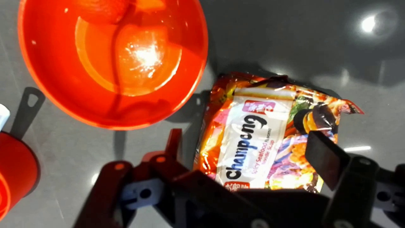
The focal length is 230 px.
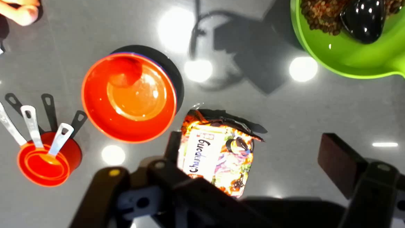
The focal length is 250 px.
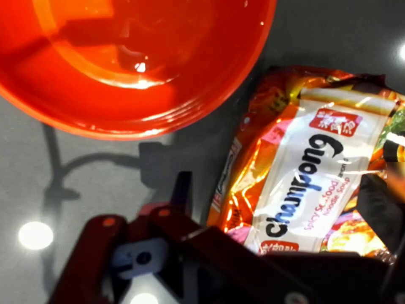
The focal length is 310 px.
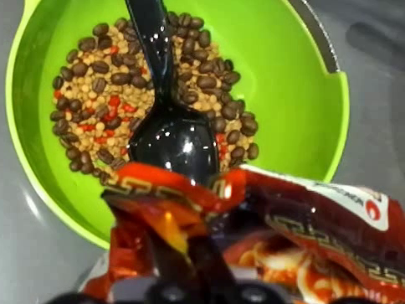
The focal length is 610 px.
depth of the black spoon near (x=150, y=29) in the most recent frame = 0.357 m
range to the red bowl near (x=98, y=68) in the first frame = 0.227 m
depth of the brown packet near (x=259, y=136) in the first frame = 0.213 m
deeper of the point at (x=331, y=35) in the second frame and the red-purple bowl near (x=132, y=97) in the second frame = the red-purple bowl near (x=132, y=97) in the second frame
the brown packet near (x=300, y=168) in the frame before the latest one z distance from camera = 0.175 m
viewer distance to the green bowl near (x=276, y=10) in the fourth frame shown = 0.385 m
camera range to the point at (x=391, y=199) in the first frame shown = 0.113 m
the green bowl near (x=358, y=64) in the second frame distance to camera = 0.345 m
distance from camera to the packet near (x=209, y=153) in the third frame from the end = 0.413 m
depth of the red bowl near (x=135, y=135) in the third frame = 0.155 m
